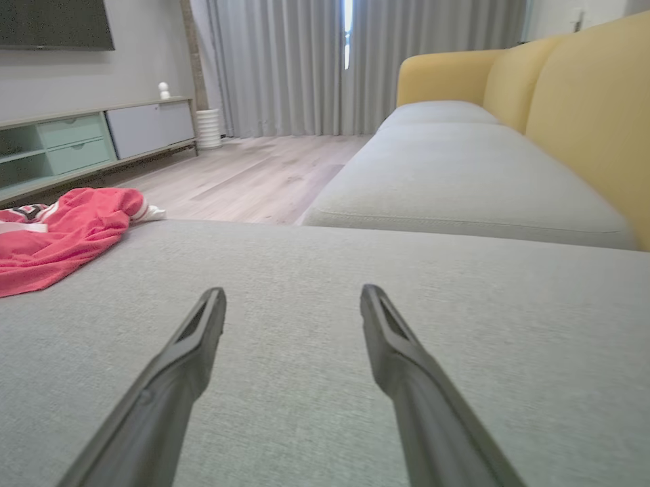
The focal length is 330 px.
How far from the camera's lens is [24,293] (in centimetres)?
31.9

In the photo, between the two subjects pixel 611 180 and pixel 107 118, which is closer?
pixel 611 180

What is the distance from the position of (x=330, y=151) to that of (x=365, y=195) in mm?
2378

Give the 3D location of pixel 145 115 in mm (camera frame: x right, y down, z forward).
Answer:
(-1333, -958, 2409)

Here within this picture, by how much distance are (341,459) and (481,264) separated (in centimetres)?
25.3

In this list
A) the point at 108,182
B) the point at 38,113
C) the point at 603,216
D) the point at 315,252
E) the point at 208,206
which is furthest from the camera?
the point at 108,182

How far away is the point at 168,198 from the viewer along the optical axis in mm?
1932

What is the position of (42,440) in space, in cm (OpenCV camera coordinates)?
(-17.8, 12.5, 17.9)

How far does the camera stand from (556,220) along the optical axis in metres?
0.571

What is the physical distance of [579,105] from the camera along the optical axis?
0.943 meters

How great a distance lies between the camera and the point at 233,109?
153.50 inches

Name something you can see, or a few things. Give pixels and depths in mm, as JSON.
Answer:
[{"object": "garment", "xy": [37, 243], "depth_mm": 392}]

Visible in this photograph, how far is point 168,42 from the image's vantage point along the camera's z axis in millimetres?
3040

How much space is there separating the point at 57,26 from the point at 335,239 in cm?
268.1

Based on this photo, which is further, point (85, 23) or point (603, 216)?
point (85, 23)

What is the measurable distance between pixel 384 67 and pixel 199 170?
2.074 metres

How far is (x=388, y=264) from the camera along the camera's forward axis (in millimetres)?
350

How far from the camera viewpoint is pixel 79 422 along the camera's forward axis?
0.621ft
